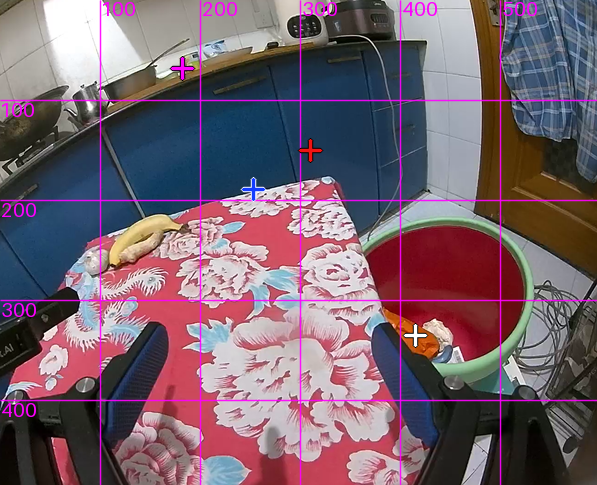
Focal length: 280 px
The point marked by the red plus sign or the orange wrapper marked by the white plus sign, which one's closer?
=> the orange wrapper marked by the white plus sign
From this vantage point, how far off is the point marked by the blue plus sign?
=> 82.0 cm
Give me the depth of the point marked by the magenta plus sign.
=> 92.6 cm
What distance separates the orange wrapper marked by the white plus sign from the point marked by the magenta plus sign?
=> 119.7 cm
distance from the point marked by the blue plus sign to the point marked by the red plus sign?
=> 22.7 cm
